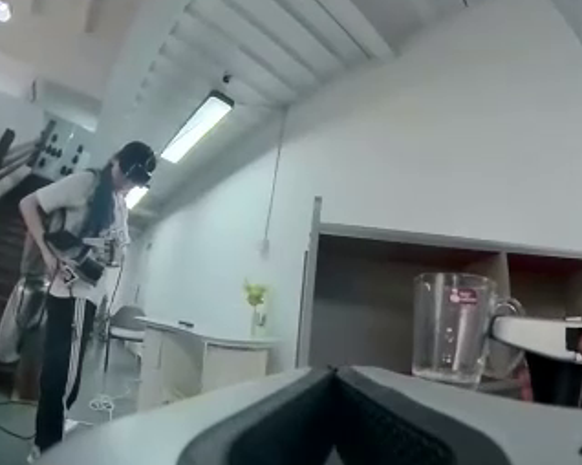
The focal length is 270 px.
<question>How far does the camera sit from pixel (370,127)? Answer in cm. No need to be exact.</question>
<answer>Roughly 147 centimetres</answer>
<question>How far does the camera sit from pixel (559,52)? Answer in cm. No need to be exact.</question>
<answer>Roughly 71 centimetres</answer>
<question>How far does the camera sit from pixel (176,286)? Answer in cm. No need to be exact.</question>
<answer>Roughly 308 centimetres</answer>
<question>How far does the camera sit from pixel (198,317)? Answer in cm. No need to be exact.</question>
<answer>Roughly 239 centimetres</answer>
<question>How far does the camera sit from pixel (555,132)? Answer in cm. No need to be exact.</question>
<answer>Roughly 70 centimetres</answer>
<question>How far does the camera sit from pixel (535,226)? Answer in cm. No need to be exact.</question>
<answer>Roughly 71 centimetres</answer>
